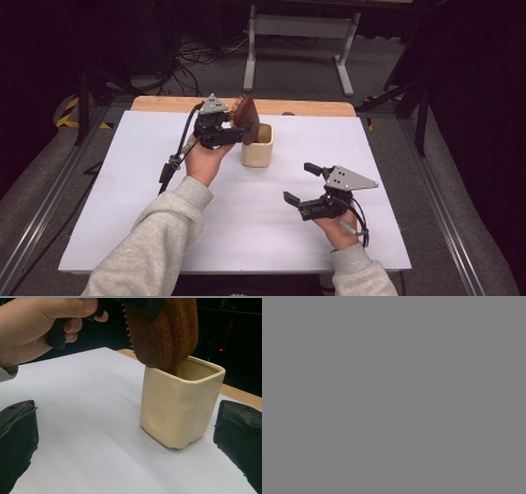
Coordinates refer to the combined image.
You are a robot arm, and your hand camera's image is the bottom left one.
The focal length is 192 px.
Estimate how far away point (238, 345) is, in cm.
160.2
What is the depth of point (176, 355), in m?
0.232
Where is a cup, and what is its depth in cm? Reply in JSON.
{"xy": [179, 408], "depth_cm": 22.6}
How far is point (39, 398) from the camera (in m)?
0.388
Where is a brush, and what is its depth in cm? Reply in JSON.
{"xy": [164, 329], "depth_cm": 21.4}
